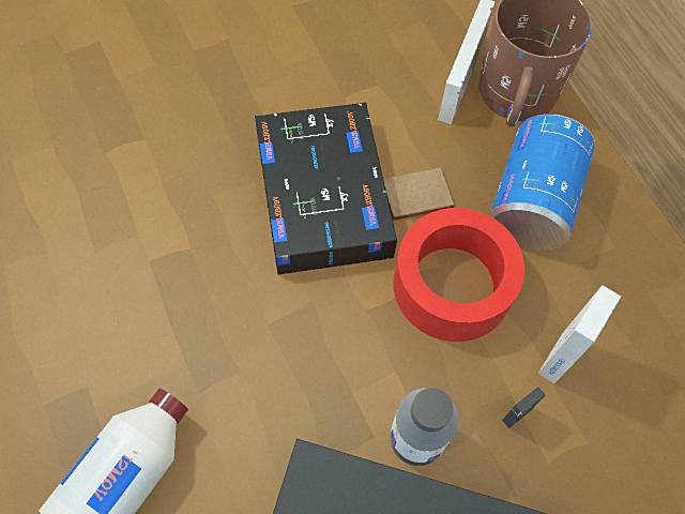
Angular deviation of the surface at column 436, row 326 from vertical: 0 degrees
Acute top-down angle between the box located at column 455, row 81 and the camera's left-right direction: 69 degrees
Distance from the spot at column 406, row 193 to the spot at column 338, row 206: 80 millimeters
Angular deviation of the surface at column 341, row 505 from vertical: 90 degrees
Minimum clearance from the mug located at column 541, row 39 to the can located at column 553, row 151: 4 millimeters
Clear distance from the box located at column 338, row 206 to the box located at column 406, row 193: 4 millimeters
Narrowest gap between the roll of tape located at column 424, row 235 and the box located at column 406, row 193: 22 millimeters
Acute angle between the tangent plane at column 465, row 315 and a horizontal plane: 0 degrees
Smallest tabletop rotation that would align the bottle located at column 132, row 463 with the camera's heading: 30 degrees
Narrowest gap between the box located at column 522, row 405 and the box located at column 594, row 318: 31 millimeters
